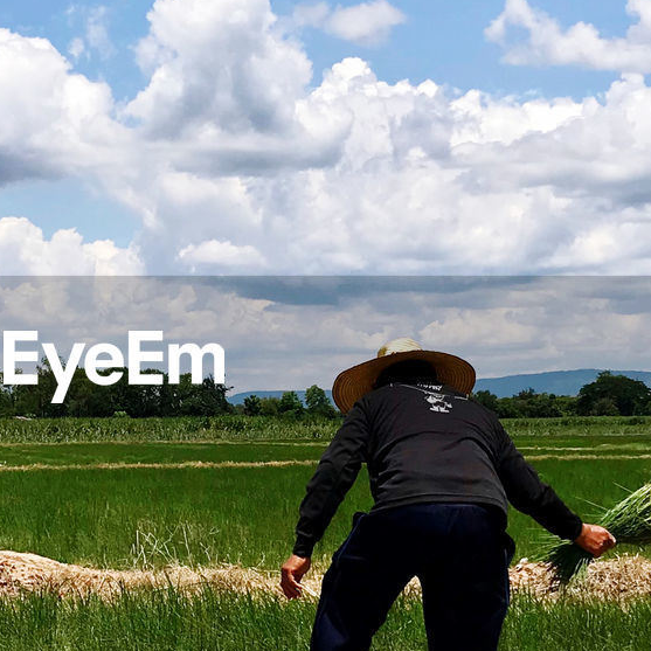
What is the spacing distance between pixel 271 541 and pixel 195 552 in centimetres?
110

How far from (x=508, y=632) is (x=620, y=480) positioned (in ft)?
72.1

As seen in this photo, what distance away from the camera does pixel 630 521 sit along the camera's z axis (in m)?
10.7

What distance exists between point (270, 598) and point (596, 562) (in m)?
4.66

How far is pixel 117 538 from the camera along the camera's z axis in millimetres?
16000

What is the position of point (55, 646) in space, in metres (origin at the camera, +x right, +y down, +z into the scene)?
(-1.81, 2.16, 7.92)

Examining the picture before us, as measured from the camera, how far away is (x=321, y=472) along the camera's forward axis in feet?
18.6

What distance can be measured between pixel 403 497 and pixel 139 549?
9915mm

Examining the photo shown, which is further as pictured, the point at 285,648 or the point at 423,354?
the point at 285,648

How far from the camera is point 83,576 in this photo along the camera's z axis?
41.7 ft

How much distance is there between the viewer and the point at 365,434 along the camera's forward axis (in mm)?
5827

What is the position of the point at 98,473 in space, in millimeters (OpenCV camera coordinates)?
(-6083, 4008, 31953)

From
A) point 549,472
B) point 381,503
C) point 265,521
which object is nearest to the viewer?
point 381,503

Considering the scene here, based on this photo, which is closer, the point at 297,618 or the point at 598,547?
the point at 598,547

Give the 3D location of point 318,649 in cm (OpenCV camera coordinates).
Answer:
(-4, 158, 589)

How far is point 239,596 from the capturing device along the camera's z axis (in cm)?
994

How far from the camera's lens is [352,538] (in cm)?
573

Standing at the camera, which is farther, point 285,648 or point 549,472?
point 549,472

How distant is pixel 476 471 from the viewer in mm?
5610

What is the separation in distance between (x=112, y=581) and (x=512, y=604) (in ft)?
14.1

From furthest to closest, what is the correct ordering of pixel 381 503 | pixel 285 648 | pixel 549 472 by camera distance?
pixel 549 472, pixel 285 648, pixel 381 503

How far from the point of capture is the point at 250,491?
2397 centimetres

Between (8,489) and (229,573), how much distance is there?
39.8 ft
